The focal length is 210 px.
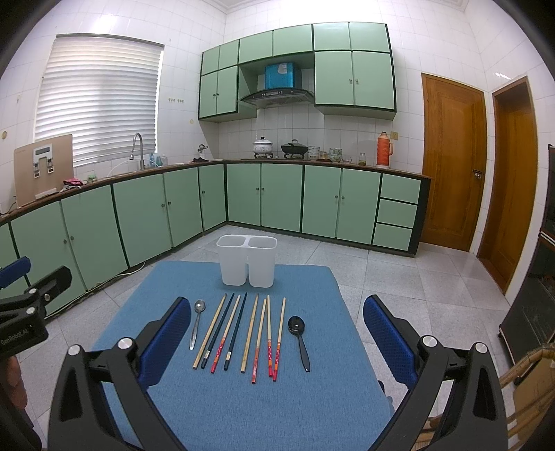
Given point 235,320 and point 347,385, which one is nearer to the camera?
point 347,385

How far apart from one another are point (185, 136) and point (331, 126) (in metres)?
1.762

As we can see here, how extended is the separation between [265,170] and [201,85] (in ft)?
5.162

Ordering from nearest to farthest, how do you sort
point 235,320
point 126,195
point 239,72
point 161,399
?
1. point 161,399
2. point 235,320
3. point 126,195
4. point 239,72

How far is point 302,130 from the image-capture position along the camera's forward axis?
2320mm

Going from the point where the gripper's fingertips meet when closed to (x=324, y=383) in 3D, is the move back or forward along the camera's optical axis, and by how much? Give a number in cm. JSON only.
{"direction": "forward", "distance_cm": 16.2}

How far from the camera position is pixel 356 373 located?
30.3 centimetres

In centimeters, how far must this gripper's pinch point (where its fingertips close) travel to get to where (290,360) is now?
28.7

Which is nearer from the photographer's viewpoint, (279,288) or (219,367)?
(219,367)

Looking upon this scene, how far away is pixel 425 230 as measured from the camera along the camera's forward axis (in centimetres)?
207.7

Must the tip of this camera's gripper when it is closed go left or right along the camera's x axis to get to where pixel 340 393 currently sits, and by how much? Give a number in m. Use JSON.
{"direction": "right", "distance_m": 0.102}

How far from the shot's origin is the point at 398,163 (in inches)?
78.21

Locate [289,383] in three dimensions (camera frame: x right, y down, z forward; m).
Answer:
(0.019, 0.247, 0.295)

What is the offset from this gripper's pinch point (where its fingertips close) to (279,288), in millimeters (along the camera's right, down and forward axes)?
(5, 103, 430)

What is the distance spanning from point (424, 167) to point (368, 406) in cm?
241.9

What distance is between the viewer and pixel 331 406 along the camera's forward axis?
0.245 metres

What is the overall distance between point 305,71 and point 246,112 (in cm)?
91.3

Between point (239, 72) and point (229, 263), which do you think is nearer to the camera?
point (229, 263)

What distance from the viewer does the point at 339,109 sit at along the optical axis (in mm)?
1771

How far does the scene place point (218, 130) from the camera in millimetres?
2750

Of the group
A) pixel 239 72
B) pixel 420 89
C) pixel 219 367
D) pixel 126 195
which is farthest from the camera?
pixel 239 72

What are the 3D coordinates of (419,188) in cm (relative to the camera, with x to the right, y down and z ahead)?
(124.1, -41.5, 152.3)

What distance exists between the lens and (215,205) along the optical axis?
90.55 inches

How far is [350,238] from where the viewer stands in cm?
197.9

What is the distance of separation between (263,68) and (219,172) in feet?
4.733

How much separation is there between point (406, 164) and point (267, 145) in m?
1.583

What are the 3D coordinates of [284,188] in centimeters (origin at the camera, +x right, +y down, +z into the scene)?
(7.0, -48.0, 209.9)
